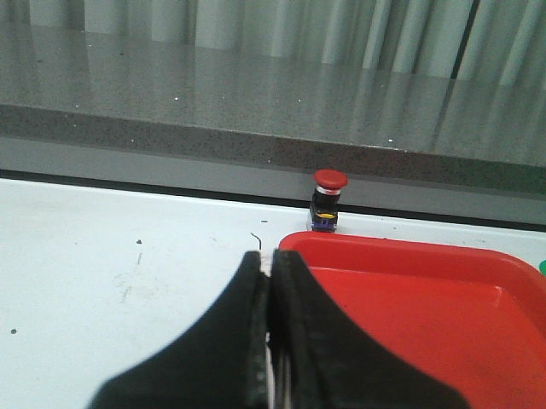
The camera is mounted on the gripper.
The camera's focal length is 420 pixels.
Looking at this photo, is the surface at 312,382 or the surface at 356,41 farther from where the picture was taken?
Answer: The surface at 356,41.
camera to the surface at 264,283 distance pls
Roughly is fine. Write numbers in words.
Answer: One hundred eleven millimetres.
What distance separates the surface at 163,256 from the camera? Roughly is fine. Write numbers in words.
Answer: Four hundred twenty-seven millimetres.
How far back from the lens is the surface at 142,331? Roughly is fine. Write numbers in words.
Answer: Three hundred thirty-six millimetres.
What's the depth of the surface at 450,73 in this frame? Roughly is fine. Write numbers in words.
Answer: One thousand one hundred sixty-seven millimetres.
